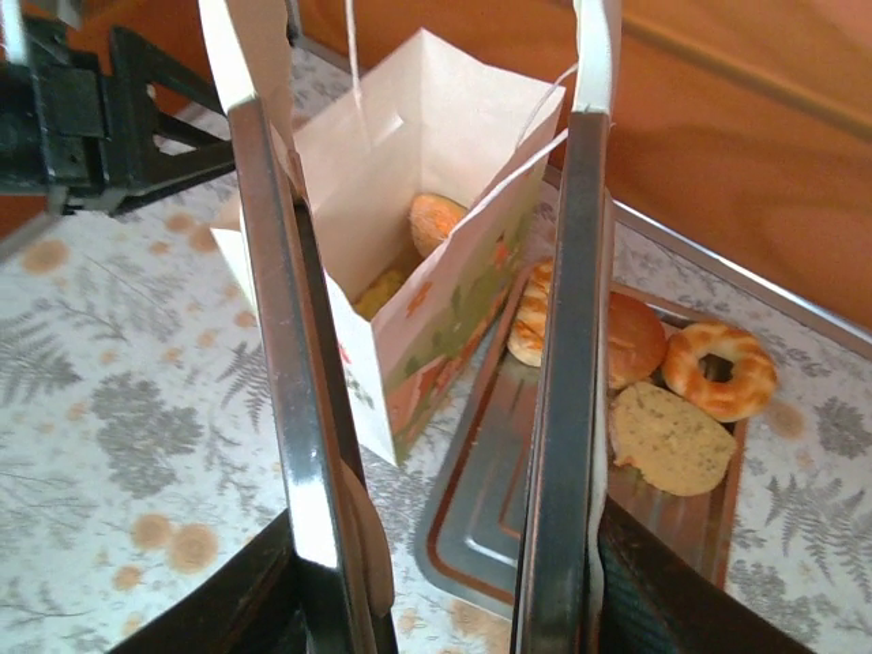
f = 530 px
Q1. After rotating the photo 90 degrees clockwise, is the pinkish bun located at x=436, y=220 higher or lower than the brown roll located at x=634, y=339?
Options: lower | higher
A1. higher

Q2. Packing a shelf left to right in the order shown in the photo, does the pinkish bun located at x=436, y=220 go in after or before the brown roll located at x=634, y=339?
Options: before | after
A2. before

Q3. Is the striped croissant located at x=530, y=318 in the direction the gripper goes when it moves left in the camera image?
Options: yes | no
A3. no

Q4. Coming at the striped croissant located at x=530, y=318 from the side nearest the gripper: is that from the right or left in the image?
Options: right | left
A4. left

